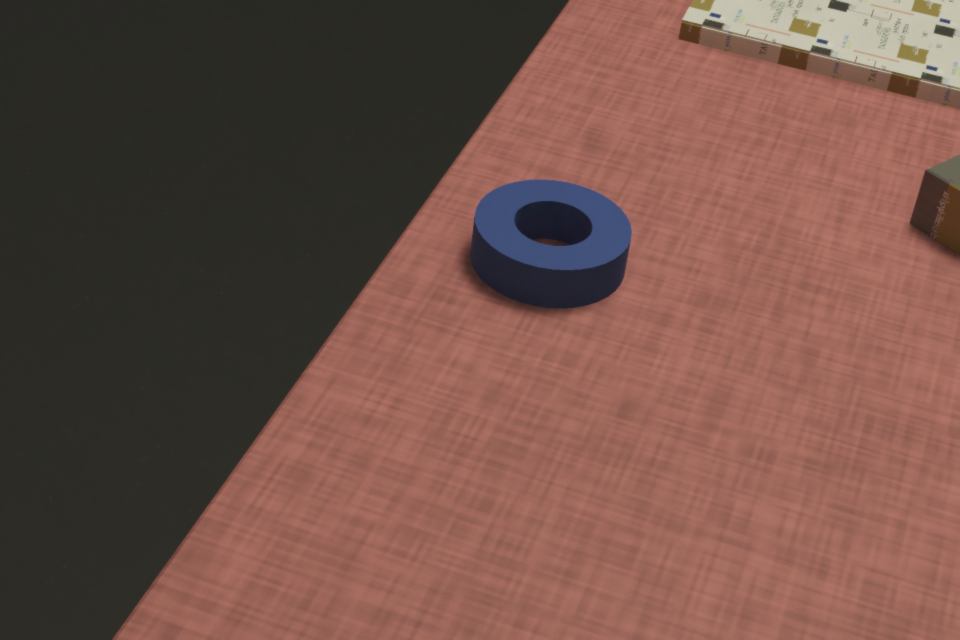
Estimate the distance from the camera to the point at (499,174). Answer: The z-distance from the camera to the point at (499,174) is 0.777 m.
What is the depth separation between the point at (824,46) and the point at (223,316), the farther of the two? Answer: Depth-wise, the point at (223,316) exceeds the point at (824,46) by 0.942 m.
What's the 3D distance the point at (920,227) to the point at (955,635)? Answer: The direct distance between the point at (920,227) and the point at (955,635) works out to 0.241 m.
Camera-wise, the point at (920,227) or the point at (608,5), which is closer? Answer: Between the point at (920,227) and the point at (608,5), the one that comes first in depth is the point at (920,227).
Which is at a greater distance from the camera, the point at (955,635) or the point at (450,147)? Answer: Of the point at (955,635) and the point at (450,147), the more remote from the camera is the point at (450,147).
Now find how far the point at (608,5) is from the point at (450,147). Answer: In the real scene, the point at (450,147) and the point at (608,5) are separated by 1.213 m, point to point.
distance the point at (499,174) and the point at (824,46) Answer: The Euclidean distance from the point at (499,174) to the point at (824,46) measures 0.205 m.
